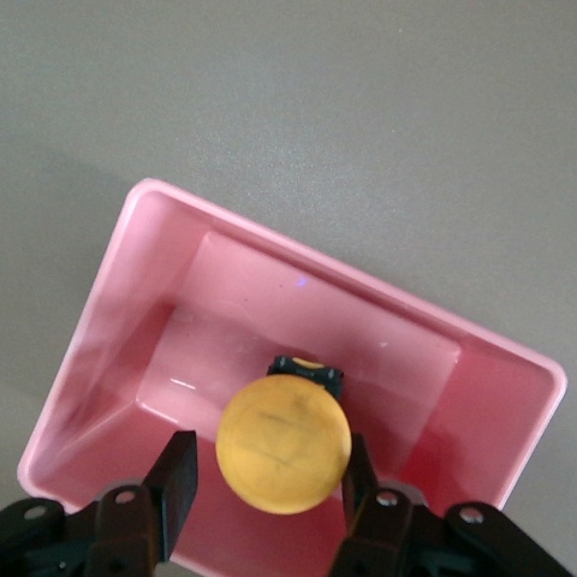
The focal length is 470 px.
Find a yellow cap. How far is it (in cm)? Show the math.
Pixel: (281, 446)
Endpoints: (278, 512), (288, 376)
Span in pixels = sqrt((288 - 278)**2 + (512 - 376)**2) = 136 px
True span ~ 4.0 cm
Depth = focal length * true span / span in pixels = 470 * 4.0 / 136 = 13.8 cm
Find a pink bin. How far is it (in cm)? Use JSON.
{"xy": [113, 307], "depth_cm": 15.3}
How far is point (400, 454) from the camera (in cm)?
21.4
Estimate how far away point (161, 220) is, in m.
0.16
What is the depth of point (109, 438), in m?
0.19
